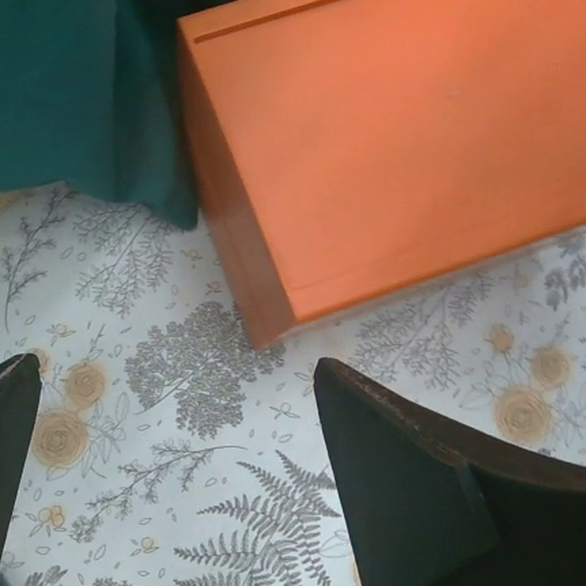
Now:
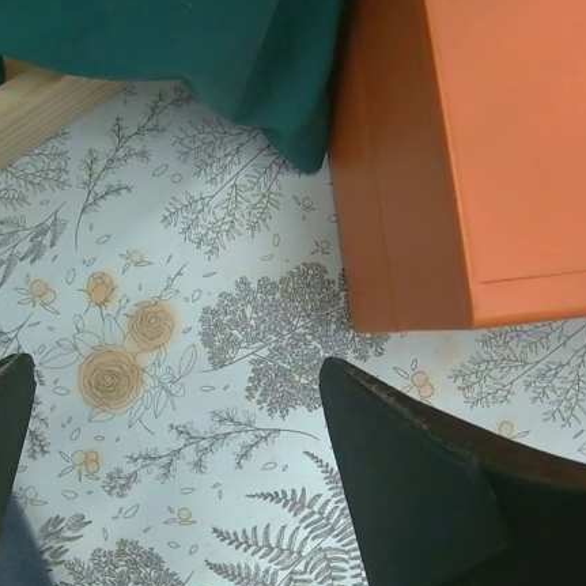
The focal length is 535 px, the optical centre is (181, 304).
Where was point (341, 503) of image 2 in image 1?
[279, 499]
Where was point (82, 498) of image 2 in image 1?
[54, 551]
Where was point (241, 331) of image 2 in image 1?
[162, 371]
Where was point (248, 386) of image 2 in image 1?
[178, 417]
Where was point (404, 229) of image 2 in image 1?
[250, 260]
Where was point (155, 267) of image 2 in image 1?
[78, 334]
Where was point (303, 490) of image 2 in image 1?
[244, 496]
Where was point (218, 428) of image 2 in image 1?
[160, 460]
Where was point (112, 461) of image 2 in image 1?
[74, 511]
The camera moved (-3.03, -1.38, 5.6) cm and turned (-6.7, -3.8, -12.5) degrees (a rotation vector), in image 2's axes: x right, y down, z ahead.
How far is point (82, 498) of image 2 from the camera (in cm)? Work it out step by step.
Same point in image 1: (54, 551)
Lens distortion: small
Without the rotation = (54, 551) rotated by (6.7, 3.8, 12.5) degrees = (54, 449)
Disparity in y = 449 − 498 = -49 px
Pixels from centre = 449 − 304 = 145 px
Depth = (focal length × move down − pixels from centre × move ahead) / disparity = (535 × (-1.38) − 145 × 5.6) / (-49) = (-738.3 − 812) / (-49) = -1550.3 / (-49) = 31.6 cm
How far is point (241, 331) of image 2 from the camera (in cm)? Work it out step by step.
Same point in image 1: (162, 371)
Lens distortion: small
Without the rotation = (162, 371) rotated by (6.7, 3.8, 12.5) degrees = (190, 307)
Disparity in x = 190 − 241 = -51 px
Pixels from centre = 190 − 181 = 9 px
Depth = (focal length × move right − pixels from centre × move ahead) / disparity = (535 × (-3.03) − 9 × 5.6) / (-51) = (-1621.05 − 50.4) / (-51) = -1671.45 / (-51) = 32.8 cm
